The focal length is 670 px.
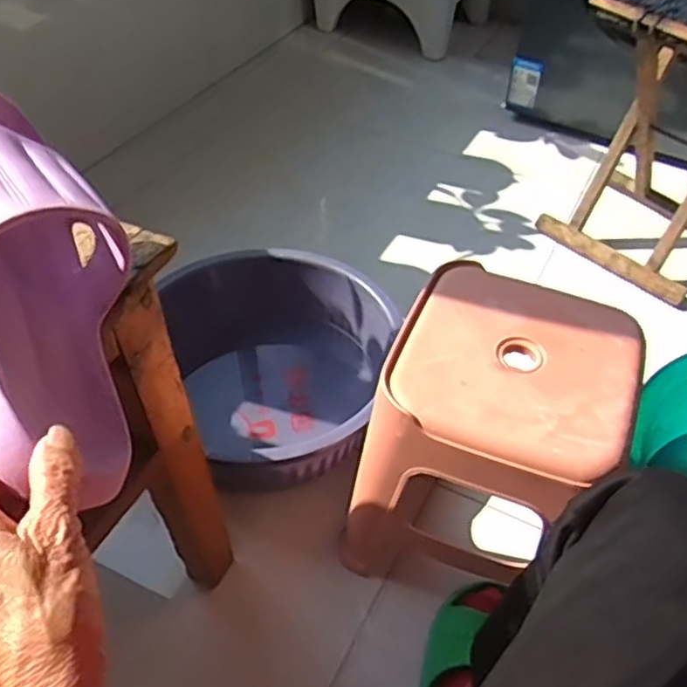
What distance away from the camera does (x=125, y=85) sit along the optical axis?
2113 millimetres

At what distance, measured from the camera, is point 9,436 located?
12.30 inches

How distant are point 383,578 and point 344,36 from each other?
1.577 metres

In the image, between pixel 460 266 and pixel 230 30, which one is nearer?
pixel 460 266

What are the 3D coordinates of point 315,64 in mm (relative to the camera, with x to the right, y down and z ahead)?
(-70, -735, 1813)

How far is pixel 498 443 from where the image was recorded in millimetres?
600

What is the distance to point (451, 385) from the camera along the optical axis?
640 mm

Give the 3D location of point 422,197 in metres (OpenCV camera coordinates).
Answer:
(0.167, -0.304, 1.415)

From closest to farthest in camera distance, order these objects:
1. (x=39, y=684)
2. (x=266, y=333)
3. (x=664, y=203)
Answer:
(x=39, y=684)
(x=266, y=333)
(x=664, y=203)

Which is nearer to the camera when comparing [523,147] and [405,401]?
[405,401]

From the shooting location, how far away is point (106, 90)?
2.126 meters

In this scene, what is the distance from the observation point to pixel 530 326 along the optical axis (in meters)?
0.696

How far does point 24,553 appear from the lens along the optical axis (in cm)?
26.8

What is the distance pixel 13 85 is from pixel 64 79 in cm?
14.7

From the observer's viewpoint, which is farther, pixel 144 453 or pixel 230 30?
pixel 230 30

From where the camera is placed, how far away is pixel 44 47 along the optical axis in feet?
6.759

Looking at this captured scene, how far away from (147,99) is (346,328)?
1442 millimetres

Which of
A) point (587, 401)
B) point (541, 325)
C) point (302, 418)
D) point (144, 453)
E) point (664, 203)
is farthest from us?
point (664, 203)

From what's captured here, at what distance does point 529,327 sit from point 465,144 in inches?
36.78

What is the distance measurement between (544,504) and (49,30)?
203.9 cm

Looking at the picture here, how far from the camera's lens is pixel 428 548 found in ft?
2.396

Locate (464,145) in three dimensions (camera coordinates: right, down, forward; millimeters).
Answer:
(274, -443, 1513)

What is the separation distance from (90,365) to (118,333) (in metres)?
0.109
